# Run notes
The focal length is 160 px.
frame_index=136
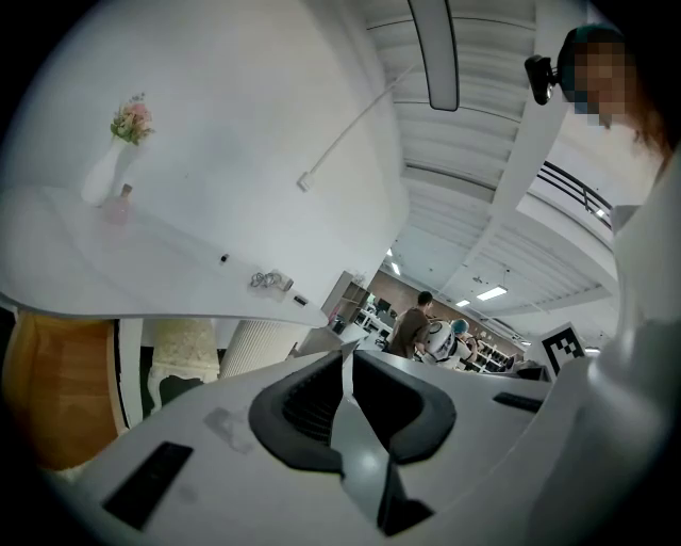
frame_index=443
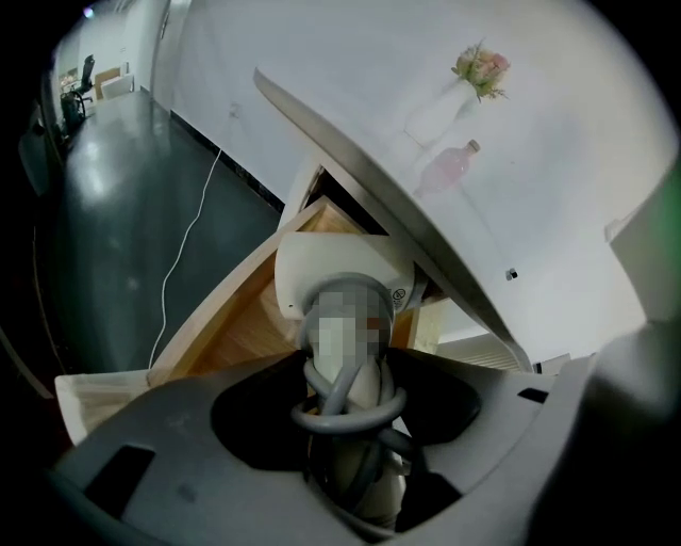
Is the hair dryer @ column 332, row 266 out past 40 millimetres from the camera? yes
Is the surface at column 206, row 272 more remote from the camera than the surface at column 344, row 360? yes
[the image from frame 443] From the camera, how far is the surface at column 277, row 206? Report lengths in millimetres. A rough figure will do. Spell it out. eight hundred eighty-five millimetres
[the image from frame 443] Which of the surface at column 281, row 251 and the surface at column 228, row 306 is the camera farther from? the surface at column 228, row 306
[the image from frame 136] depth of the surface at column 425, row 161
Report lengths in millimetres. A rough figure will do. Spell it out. one thousand five hundred twenty millimetres
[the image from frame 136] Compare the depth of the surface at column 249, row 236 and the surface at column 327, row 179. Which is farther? the surface at column 327, row 179
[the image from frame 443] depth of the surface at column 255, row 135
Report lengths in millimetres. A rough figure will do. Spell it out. six hundred twenty-five millimetres
